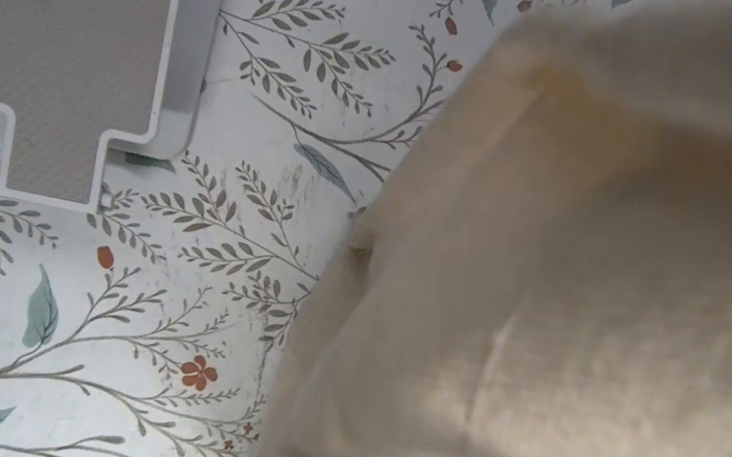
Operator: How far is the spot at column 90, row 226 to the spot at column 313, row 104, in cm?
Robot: 11.8
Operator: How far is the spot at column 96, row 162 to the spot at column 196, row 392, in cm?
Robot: 9.8
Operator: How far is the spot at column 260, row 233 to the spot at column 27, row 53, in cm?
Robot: 10.7
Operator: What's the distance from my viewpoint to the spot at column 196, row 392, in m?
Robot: 0.235
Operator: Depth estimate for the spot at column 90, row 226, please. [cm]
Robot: 24.8
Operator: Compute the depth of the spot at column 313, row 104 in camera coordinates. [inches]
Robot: 11.1
